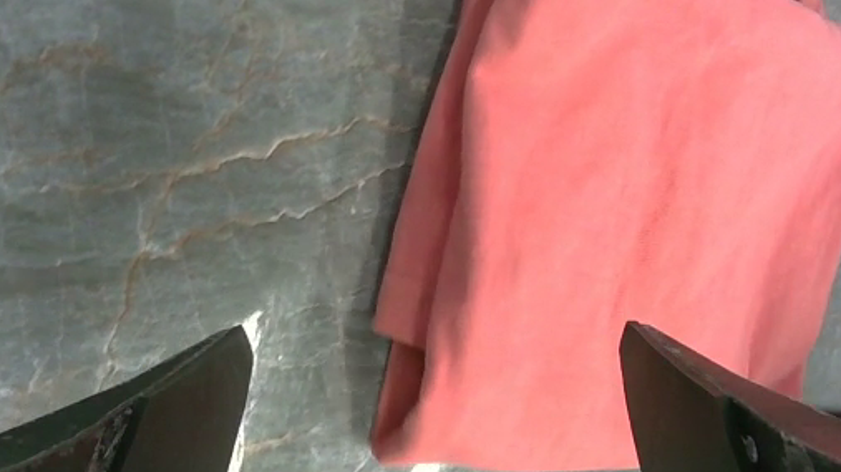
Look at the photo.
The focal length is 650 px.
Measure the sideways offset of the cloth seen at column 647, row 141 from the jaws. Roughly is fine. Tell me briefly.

My estimate is 8 cm right.

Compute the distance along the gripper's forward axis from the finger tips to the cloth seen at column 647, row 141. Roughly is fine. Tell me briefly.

Still 11 cm.

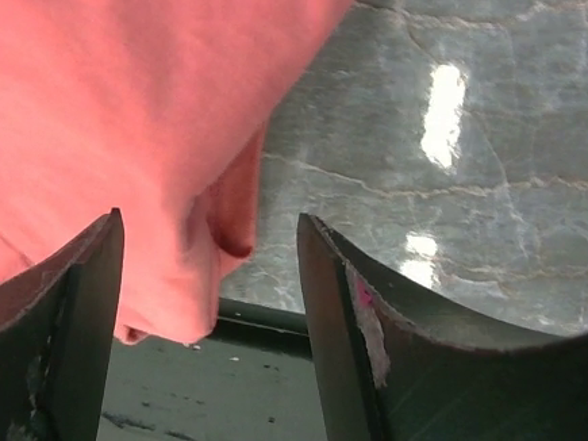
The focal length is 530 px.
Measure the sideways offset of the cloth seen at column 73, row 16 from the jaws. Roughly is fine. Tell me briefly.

My estimate is 5 cm left.

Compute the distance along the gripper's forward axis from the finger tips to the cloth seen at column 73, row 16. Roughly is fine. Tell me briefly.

Still 9 cm.

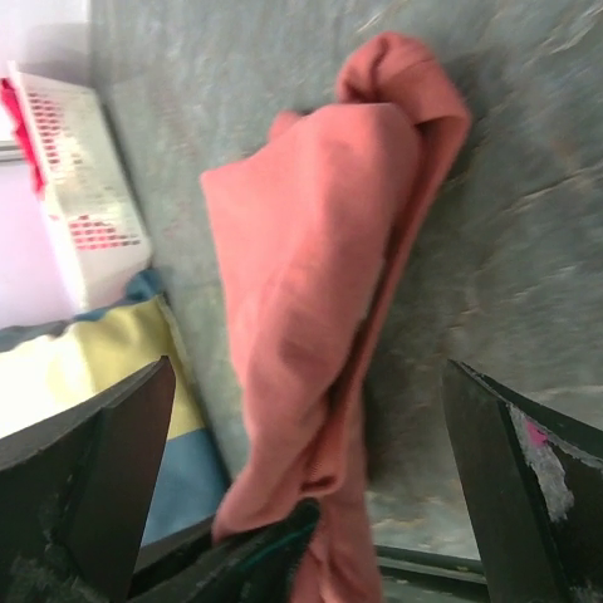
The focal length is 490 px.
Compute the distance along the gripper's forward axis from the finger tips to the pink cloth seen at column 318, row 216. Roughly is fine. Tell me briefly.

Still 5 cm.

